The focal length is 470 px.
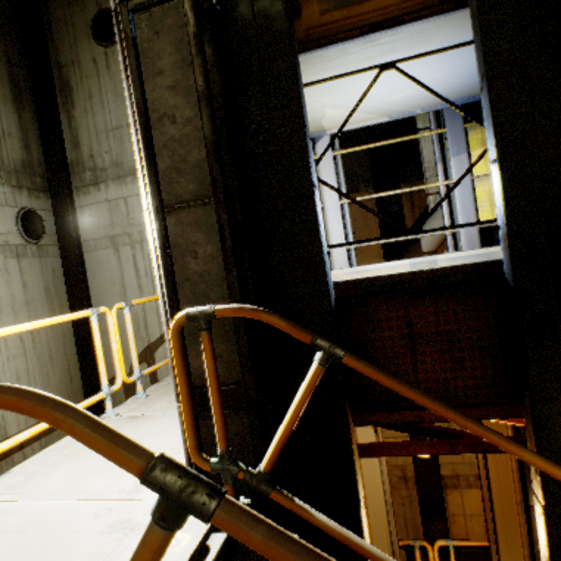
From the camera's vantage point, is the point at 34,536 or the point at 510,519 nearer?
the point at 34,536

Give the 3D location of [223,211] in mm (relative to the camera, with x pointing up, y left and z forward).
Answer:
(491, 418, 3333)

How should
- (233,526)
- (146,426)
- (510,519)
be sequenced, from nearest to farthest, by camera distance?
(233,526), (146,426), (510,519)

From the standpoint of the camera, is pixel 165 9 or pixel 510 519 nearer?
pixel 165 9

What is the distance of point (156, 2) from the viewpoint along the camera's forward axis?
3.34 metres

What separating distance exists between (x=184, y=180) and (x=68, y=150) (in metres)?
9.10

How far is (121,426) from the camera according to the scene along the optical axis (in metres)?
5.24

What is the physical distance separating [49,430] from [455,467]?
28.0 feet

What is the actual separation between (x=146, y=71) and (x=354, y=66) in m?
2.07

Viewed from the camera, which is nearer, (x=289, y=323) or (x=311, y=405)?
(x=289, y=323)

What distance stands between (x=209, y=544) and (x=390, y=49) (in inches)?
165

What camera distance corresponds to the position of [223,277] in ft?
11.3

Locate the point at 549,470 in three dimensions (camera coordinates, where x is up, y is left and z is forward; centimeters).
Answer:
(-103, -145, 263)

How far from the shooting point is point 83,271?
11.0 m

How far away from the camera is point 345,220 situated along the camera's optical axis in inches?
275

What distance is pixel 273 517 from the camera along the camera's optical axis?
3.42m

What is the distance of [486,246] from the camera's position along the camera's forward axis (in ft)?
21.6

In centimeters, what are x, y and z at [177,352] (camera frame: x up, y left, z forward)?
(-47, 69, 306)

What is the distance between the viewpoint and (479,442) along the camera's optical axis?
403cm

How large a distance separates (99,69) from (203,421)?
32.8ft

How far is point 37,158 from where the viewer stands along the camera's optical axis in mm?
10759

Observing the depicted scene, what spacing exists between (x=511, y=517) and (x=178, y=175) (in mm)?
6798

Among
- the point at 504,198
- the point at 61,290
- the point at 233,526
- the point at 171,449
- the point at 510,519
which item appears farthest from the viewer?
the point at 61,290
